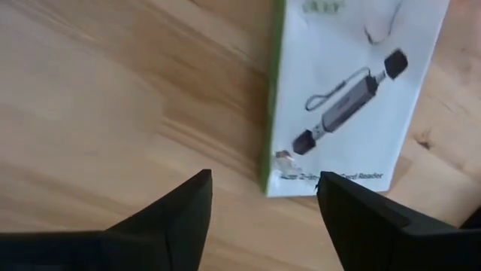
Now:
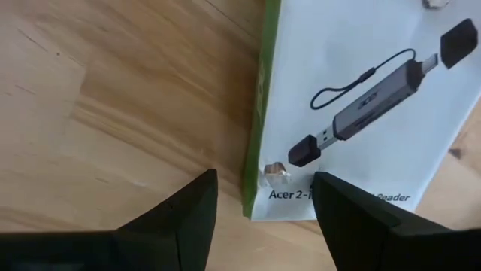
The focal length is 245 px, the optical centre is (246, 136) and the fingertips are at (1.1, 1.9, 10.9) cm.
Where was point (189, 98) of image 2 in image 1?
[229, 112]
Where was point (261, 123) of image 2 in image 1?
[273, 124]
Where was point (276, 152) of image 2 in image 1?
[284, 143]
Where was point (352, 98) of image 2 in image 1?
[333, 102]
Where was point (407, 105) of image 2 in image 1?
[371, 105]
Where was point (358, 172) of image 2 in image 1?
[344, 158]
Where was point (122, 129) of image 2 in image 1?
[185, 137]
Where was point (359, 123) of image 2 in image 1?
[340, 120]
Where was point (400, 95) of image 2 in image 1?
[365, 99]
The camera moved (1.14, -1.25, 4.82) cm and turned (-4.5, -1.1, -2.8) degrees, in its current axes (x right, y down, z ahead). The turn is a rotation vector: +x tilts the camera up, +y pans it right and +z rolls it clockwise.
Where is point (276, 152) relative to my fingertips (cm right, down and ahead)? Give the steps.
In image 1: (284, 143)
Lens distortion: small
Without the rotation = (284, 143) rotated by (4.5, 1.1, 2.8) degrees = (289, 126)
Parallax in y = 126 - 152 = -26 px
Pixels from centre = 126 - 136 = -10 px
Depth = (focal length * move down - pixels from centre * move ahead) / parallax = (245 * (-1.25) - (-10) * 4.82) / (-26) = (-306.25 - (-48.2)) / (-26) = -258.05 / (-26) = 9.9 cm
Right of the camera = (x - centre x) * depth / focal length = (276 - 246) * 9.9 / 245 = 1.2 cm
Down from the camera = (y - centre y) * depth / focal length = (152 - 136) * 9.9 / 245 = 0.6 cm
Offset = (right, down, depth) - fingertips = (1.2, 0.6, 9.9) - (1.1, 1.9, 10.9) = (0.1, -1.3, -1.0) cm
Would the fingertips close on that exact spot? maybe
